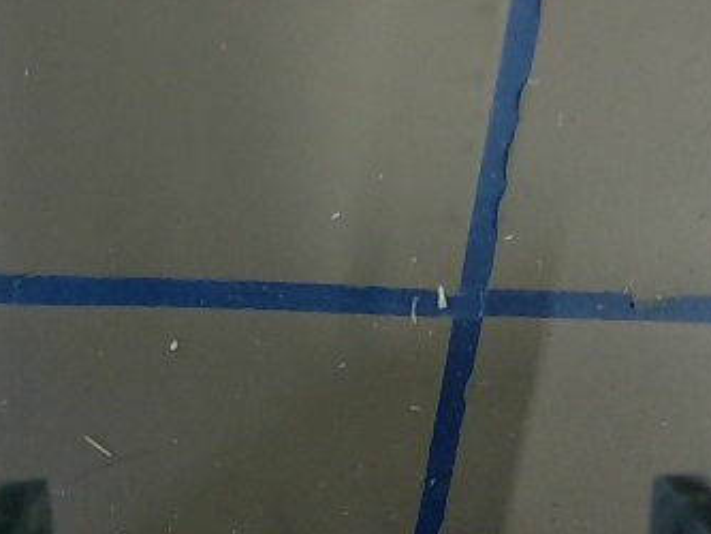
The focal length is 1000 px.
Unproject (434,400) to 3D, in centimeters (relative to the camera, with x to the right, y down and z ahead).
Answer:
(2.6, 4.4, 33.5)

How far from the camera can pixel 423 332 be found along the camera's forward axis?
0.324 meters

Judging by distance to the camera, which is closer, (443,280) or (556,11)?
(556,11)

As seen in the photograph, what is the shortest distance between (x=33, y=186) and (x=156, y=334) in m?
0.060

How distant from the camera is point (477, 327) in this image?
0.326 meters

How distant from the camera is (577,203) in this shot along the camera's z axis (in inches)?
12.39

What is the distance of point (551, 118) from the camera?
30.2 cm

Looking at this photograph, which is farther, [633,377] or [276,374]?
[633,377]

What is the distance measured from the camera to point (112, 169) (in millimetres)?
283

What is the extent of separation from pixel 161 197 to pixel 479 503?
0.518ft

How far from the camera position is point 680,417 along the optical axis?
1.165 feet

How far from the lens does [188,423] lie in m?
0.322

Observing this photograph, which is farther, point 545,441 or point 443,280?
point 545,441

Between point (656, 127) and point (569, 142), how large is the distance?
0.027 metres

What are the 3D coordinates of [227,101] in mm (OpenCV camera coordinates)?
(-36, -47, 282)

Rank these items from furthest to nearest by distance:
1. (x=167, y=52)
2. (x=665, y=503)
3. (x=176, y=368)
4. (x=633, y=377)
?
(x=633, y=377)
(x=176, y=368)
(x=167, y=52)
(x=665, y=503)

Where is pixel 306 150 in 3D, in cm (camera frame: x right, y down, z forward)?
(-1.4, -3.4, 29.2)

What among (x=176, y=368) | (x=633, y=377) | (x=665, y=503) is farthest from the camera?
(x=633, y=377)

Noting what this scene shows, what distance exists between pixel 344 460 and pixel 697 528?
0.215 m

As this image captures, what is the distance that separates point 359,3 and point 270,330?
0.104 m

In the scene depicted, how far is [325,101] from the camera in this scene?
0.287 meters

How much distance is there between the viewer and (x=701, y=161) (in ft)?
1.038

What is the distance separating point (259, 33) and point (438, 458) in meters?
0.157
